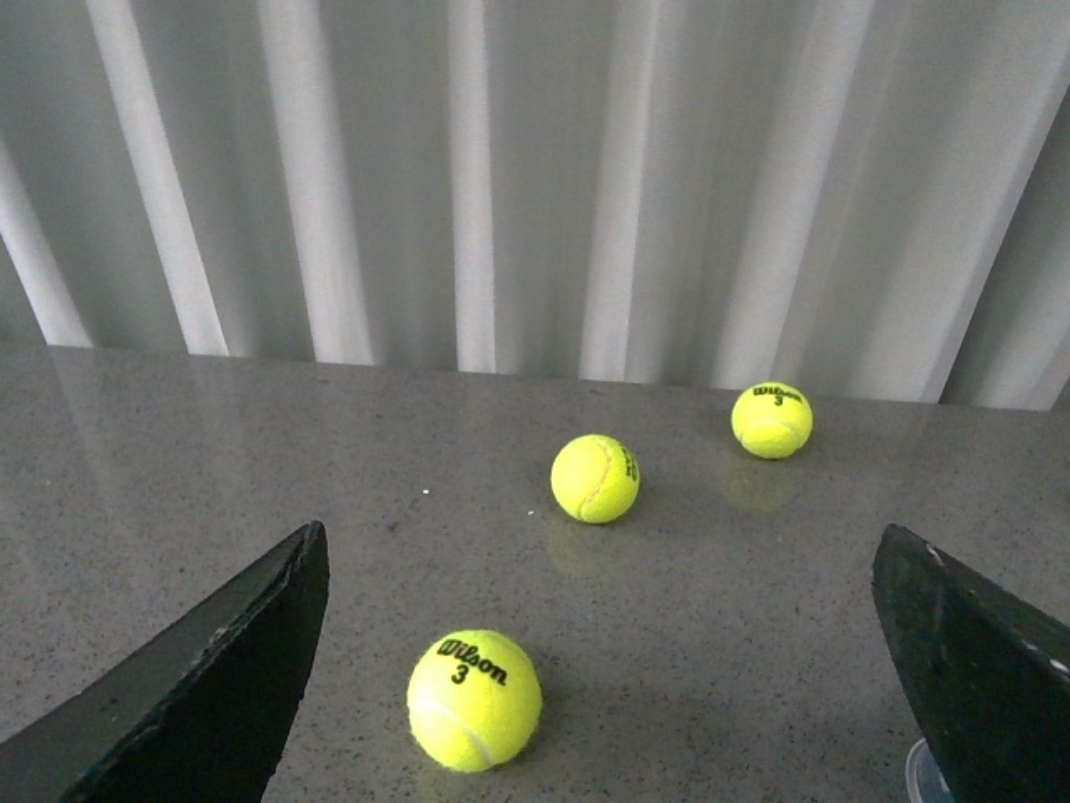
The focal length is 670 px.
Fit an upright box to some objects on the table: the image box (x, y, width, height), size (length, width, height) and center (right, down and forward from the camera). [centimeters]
1. yellow tennis ball: [406, 631, 136, 142], [5.6, 5.4, 6.1], [-2.9, 15.7, 32.6] cm

